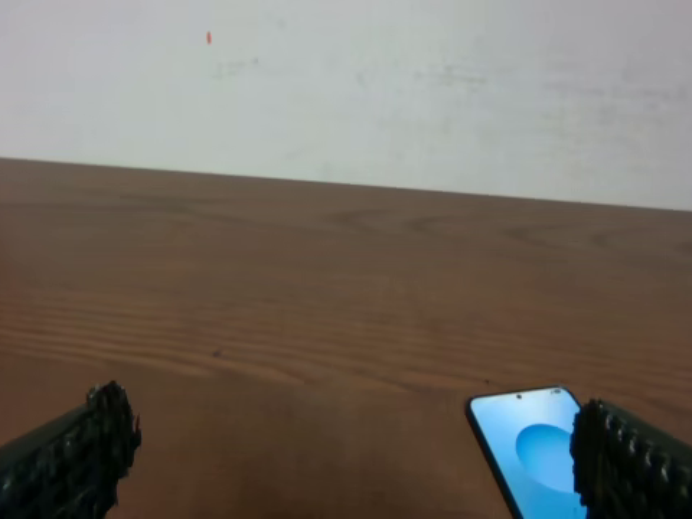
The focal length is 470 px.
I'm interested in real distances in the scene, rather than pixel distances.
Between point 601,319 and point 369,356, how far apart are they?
0.213 meters

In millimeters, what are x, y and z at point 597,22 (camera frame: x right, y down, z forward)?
(278, -263, 509)

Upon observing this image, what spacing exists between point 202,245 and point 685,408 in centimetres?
43.1

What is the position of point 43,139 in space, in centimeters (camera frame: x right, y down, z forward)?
(-40.5, -16.2, 63.1)

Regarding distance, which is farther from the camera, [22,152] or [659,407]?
[22,152]

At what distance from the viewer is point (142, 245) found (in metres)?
0.472

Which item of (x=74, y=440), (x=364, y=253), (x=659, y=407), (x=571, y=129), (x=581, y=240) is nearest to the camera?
(x=74, y=440)

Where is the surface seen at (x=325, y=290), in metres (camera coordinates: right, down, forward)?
(-0.019, 0.028, 0.420)

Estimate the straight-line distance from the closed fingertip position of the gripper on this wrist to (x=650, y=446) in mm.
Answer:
53

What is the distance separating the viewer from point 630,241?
528 millimetres

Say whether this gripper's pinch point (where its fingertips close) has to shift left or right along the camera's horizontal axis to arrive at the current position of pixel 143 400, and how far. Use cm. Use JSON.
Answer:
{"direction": "left", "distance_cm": 13.3}

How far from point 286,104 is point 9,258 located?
33.9 centimetres

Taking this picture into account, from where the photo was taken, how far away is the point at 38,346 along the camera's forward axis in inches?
13.54

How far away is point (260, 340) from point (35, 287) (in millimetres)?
210

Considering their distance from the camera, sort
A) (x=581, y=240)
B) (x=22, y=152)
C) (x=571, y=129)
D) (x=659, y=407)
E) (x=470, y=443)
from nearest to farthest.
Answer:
(x=470, y=443)
(x=659, y=407)
(x=581, y=240)
(x=571, y=129)
(x=22, y=152)

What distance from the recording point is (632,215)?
23.03 inches

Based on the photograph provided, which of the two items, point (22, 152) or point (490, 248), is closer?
point (490, 248)

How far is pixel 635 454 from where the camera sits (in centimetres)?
7.6

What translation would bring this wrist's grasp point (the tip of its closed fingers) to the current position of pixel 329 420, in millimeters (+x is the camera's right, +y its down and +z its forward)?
(-11, 69, 206)

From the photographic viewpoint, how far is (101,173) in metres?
0.619

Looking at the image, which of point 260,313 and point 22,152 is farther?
point 22,152

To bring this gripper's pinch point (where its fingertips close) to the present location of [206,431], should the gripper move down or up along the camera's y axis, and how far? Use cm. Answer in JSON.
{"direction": "down", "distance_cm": 7.2}

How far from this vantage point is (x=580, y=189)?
1.989 ft

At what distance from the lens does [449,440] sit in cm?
29.1

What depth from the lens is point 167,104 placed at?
594mm

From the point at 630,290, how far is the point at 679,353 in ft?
0.285

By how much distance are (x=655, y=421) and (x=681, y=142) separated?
1.358ft
